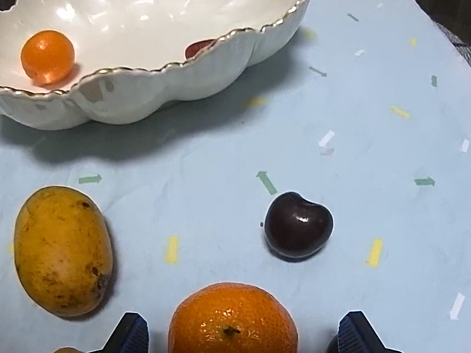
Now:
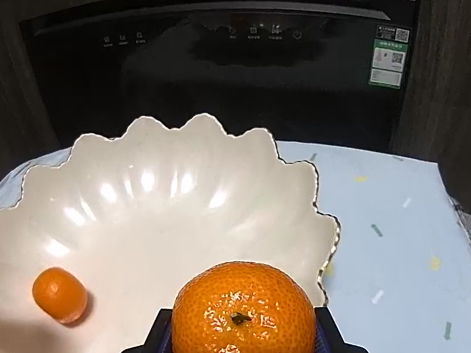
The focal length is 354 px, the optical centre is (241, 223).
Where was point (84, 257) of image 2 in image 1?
hidden
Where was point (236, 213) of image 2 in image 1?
[219, 0]
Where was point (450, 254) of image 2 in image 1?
[428, 38]
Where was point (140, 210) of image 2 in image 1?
[127, 10]
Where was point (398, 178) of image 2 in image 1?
out of view
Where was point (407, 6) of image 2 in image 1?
out of view
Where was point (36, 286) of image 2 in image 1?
[25, 46]
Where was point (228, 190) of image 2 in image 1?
out of view
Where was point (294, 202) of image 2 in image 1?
out of view
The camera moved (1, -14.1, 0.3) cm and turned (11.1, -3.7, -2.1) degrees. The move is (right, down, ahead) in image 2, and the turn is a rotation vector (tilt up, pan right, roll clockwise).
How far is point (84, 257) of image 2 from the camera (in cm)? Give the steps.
In image 1: hidden, so can't triangulate
Depth by eye ≈ 29.6 cm
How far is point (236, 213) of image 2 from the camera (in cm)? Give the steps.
In image 1: (219, 0)
Lens distortion: too large to triangulate
Depth by eye ≈ 31.2 cm
